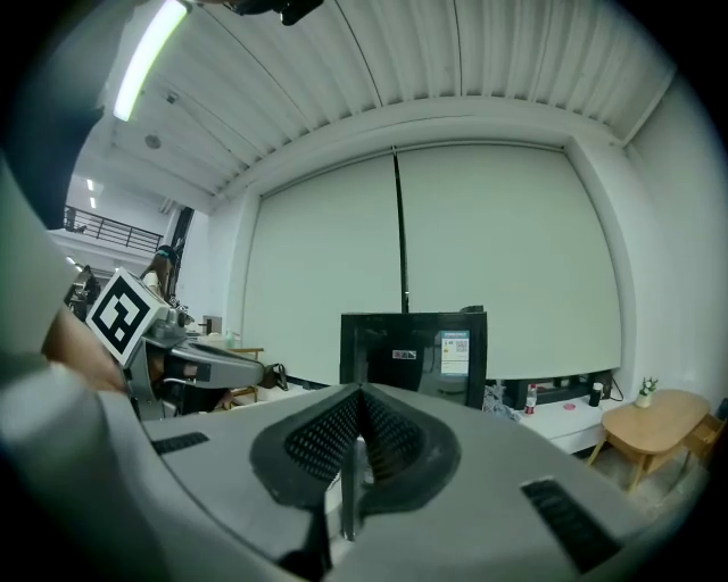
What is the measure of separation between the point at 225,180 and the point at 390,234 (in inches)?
93.63

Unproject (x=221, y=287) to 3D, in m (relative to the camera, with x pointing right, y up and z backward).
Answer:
(-1.591, 0.088, -1.602)

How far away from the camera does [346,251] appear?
4.353ft

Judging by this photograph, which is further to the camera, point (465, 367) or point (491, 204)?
point (491, 204)

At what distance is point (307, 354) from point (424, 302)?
1016 mm

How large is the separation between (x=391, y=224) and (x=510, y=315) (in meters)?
1.03

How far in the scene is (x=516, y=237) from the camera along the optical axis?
0.91 meters

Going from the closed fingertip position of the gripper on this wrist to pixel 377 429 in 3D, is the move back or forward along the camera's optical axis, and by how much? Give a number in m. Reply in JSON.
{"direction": "back", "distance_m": 0.025}

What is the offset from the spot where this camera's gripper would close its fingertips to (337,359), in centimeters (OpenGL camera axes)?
(-19.6, -44.7, -116.2)

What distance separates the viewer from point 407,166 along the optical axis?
1.24 metres

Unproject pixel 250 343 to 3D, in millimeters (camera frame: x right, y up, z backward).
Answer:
(-1213, -528, -1622)

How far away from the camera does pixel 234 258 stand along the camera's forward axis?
1.59 m

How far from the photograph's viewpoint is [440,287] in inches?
42.61

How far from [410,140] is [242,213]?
1.89 metres

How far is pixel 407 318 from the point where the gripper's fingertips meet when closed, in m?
0.33

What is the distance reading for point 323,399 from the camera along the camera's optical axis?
0.09 m

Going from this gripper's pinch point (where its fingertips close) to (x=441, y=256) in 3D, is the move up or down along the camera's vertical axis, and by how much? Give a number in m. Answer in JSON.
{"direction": "up", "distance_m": 0.315}

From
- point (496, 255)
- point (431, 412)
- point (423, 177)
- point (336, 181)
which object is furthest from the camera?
point (336, 181)

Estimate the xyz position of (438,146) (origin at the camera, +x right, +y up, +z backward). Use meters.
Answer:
(0.660, 1.315, -1.166)

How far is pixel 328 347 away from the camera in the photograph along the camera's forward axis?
4.281 ft

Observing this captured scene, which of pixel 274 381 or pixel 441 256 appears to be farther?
pixel 274 381

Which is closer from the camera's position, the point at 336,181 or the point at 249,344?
the point at 336,181

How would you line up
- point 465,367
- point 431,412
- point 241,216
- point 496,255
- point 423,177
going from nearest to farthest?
point 431,412
point 465,367
point 496,255
point 423,177
point 241,216

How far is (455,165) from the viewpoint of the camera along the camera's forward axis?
1.11m

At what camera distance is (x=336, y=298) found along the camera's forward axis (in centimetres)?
131.6

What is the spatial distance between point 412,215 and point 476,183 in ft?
1.89

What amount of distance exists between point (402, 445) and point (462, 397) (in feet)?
1.30
